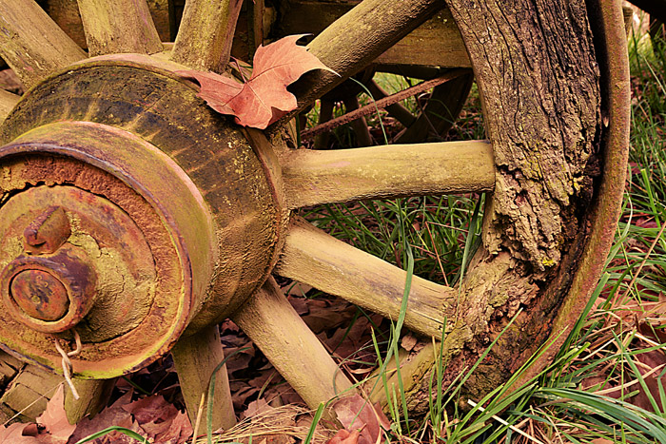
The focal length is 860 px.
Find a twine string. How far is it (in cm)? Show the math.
Pixel: (68, 361)
Endpoints: (71, 329), (74, 398)
Apparent size = sqrt((74 - 71)**2 + (398 - 329)**2) = 69 px
Real size ~ 7.4 cm
Depth = focal length * real size / apparent size = 860 * 7.4 / 69 = 92.2 cm
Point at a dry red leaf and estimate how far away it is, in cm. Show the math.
Pixel: (260, 86)
Endpoints: (208, 105), (317, 59)
Apparent size = sqrt((317 - 208)**2 + (105 - 59)**2) = 118 px
Real size ~ 12.7 cm
Depth = focal length * real size / apparent size = 860 * 12.7 / 118 = 92.6 cm
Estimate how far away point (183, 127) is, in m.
0.913
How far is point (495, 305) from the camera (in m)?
0.985
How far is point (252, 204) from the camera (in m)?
0.953
